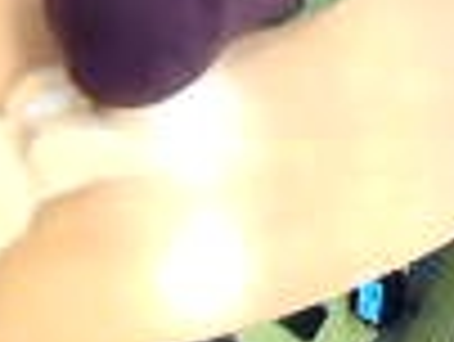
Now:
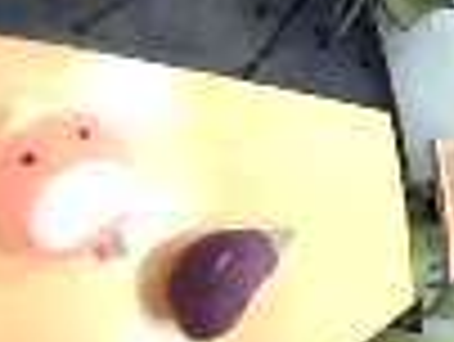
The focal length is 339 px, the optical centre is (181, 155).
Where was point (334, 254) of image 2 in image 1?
[440, 38]
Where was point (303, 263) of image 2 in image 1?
[389, 19]
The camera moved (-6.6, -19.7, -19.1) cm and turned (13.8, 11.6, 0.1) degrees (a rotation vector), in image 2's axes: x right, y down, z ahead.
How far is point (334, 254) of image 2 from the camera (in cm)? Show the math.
In image 1: (440, 38)
Lens distortion: too large to triangulate
Depth by eye ≈ 50.3 cm
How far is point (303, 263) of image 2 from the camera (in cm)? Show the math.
In image 1: (389, 19)
Lens distortion: too large to triangulate
Depth by eye ≈ 45.4 cm
